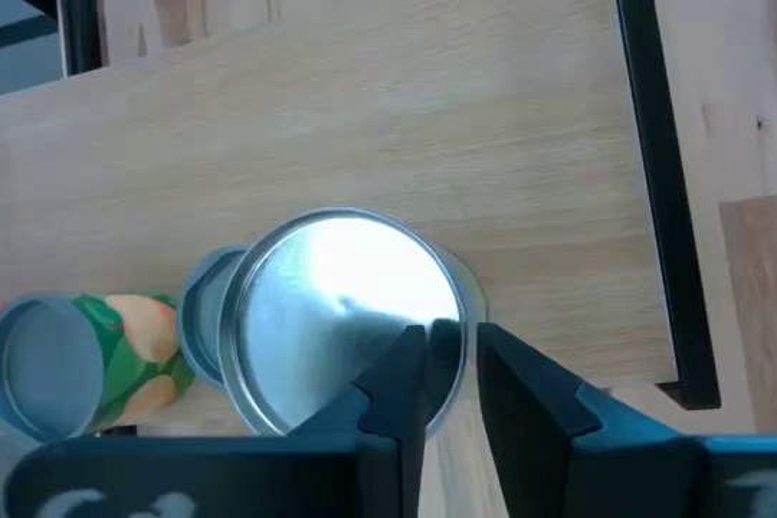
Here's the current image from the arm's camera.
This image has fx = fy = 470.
**Is the green-and-orange can located at column 82, row 366 left or right of the gripper, and by how much?
A: right: 0.144m B: left: 0.144m**
B: left: 0.144m

**Which way, up or down in the wrist camera picture, should the jaws move so they point straight at the green-and-orange can located at column 82, row 366?
A: up B: down**
B: down

**Does reaching the grey-topped can located at column 207, row 279 mean moving the hand left or right?
A: right B: left**
B: left

**Along the gripper's pointing direction, how far is the fingertip plane from the green-and-orange can located at column 82, row 366?
A: 0.034m B: 0.068m**
B: 0.068m

**What distance is the grey-topped can located at column 207, row 279 from the camera at?
A: 0.356m B: 0.606m C: 1.031m D: 0.209m**
D: 0.209m

